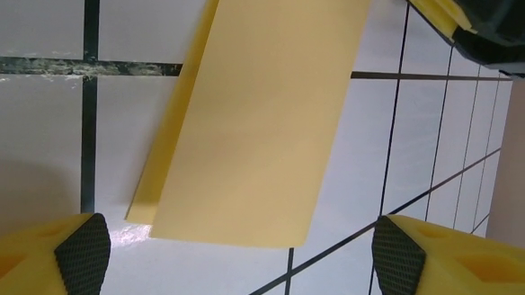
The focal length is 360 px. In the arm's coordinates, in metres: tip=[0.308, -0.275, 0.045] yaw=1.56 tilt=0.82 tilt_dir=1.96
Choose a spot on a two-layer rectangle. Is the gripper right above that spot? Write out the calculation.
Two-layer rectangle: pixel (273, 81)
Where the gripper would land: (166, 191)
Gap right in the image: about 0.052 m
Gap up in the image: about 0.033 m
Image right, in the arm's axes = (cos(yaw), sin(yaw)) = (cos(1.56), sin(1.56)) = (0.011, 1.000)
Image up, in the arm's axes = (-sin(yaw), cos(yaw)) = (-1.000, 0.011)
Move = gap right * image right + gap up * image up = 0.052 * (0.011, 1.000) + 0.033 * (-1.000, 0.011) = (-0.032, 0.052) m
New position = tip + move = (0.308, -0.275) + (-0.032, 0.052) = (0.276, -0.223) m
Distance to move = sqrt((-0.032)^2 + 0.052^2) = 0.061 m
Lined up (within 0.02 m)? 0.061 >= 0.02, so no
